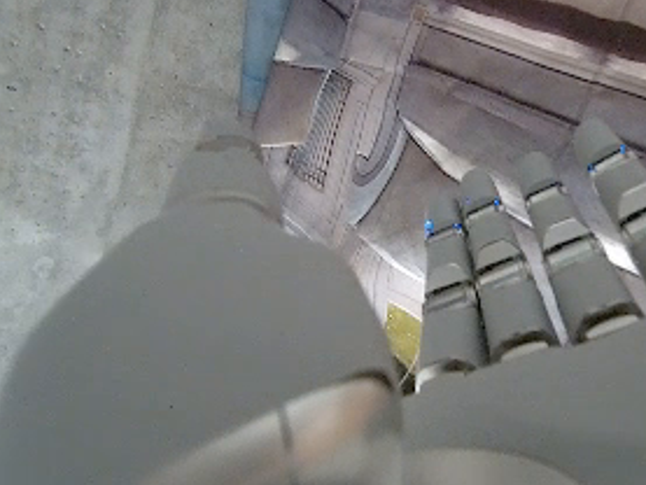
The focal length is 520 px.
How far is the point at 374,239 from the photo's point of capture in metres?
0.803

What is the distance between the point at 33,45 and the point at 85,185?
9.15 inches

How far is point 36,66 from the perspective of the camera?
88.4 cm

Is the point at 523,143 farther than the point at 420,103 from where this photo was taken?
No

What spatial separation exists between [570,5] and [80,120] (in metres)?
0.784

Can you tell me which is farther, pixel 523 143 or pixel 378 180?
pixel 378 180

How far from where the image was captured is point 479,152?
65.7 centimetres

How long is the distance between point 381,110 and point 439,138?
128mm

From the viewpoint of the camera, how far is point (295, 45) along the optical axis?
0.966m

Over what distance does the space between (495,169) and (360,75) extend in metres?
0.320

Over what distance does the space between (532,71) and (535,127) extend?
6.8 cm

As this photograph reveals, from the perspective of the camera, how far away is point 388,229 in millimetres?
777

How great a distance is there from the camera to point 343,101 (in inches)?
34.85

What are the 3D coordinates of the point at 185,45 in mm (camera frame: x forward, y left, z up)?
(986, 230, 323)

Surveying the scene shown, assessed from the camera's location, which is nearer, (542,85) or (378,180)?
(542,85)

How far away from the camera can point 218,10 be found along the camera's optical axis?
98.7 centimetres

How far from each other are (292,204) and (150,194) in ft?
0.949

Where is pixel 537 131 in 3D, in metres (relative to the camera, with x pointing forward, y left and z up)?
(0.594, -0.264, 0.126)

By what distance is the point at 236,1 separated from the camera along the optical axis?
99.4 centimetres

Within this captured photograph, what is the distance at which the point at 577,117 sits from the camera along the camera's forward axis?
0.554m

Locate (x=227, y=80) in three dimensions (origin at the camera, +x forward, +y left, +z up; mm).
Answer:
(1065, 172, 291)
